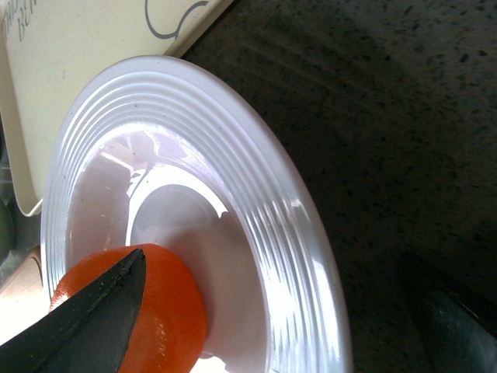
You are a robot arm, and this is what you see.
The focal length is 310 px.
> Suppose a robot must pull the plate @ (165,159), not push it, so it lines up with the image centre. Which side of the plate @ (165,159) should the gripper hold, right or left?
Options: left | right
right
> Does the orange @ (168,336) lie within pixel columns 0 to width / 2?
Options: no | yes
yes
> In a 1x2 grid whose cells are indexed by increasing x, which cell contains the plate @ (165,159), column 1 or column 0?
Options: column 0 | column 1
column 0
